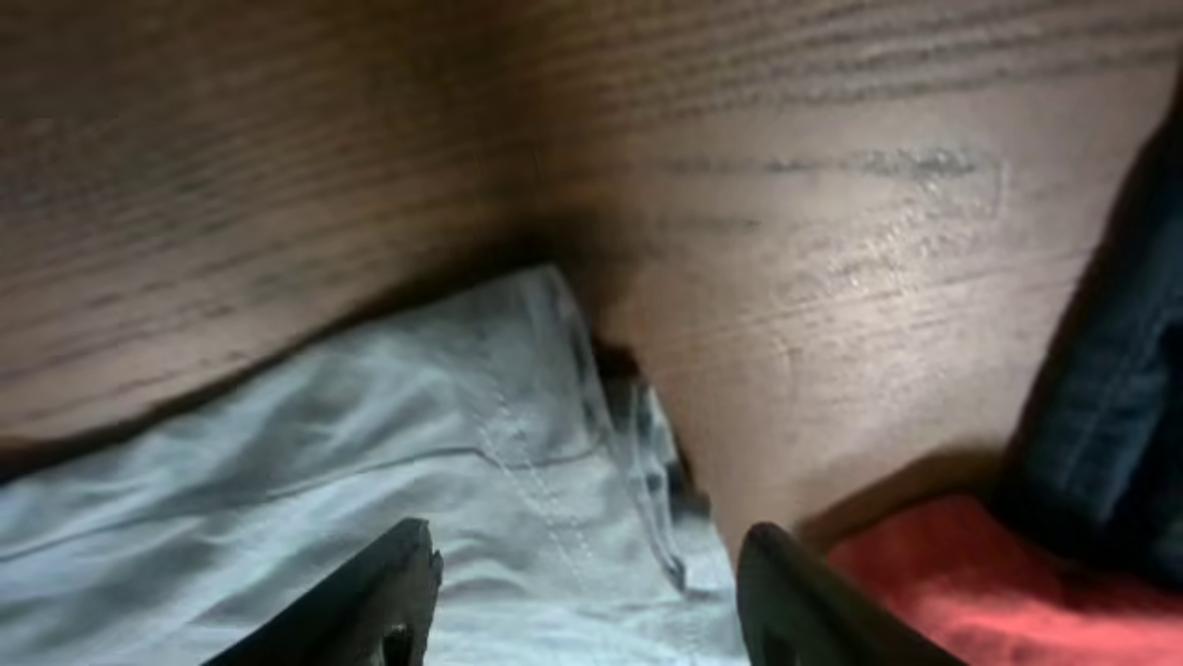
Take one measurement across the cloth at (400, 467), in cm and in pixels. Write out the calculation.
Real size: about 13.9 cm
Endpoints: (58, 467), (677, 467)
Size in pixels = 677 - 58 = 619 px
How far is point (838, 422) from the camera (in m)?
0.131
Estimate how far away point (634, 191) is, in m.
0.096
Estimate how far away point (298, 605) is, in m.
0.065
